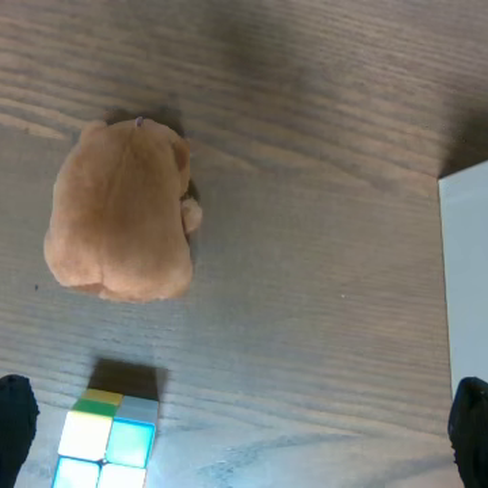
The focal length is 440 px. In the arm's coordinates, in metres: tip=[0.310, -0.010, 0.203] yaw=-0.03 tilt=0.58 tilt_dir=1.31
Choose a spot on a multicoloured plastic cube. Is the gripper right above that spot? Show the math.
Multicoloured plastic cube: at (107, 434)
Where the gripper would land: (190, 324)
Gap right in the image ~ -0.048 m
Gap up in the image ~ -0.058 m
Image right, in the arm's axes = (cos(yaw), sin(yaw)) = (cos(-0.03), sin(-0.03)) = (1.000, -0.030)
Image up, in the arm's axes = (-sin(yaw), cos(yaw)) = (0.030, 1.000)
Move = gap right * image right + gap up * image up = -0.048 * (1.000, -0.030) + (-0.058) * (0.030, 1.000) = (-0.050, -0.057) m
Goal = tip + move = (0.310, -0.010) + (-0.050, -0.057) = (0.260, -0.067) m
Distance to move = sqrt((-0.050)**2 + (-0.057)**2) = 0.076 m
Lined up (within 0.02 m)? 0.076 >= 0.02, so no
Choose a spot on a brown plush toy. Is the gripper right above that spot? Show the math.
Brown plush toy: at (117, 251)
Where the gripper would land: (190, 324)
Gap right in the image ~ -0.041 m
Gap up in the image ~ 0.044 m
Image right, in the arm's axes = (cos(yaw), sin(yaw)) = (cos(-0.03), sin(-0.03)) = (1.000, -0.030)
Image up, in the arm's axes = (-sin(yaw), cos(yaw)) = (0.030, 1.000)
Move = gap right * image right + gap up * image up = -0.041 * (1.000, -0.030) + 0.044 * (0.030, 1.000) = (-0.040, 0.045) m
Goal = tip + move = (0.310, -0.010) + (-0.040, 0.045) = (0.270, 0.035) m
Distance to move = sqrt((-0.040)**2 + 0.045**2) = 0.060 m
Lined up (within 0.02 m)? 0.060 >= 0.02, so no
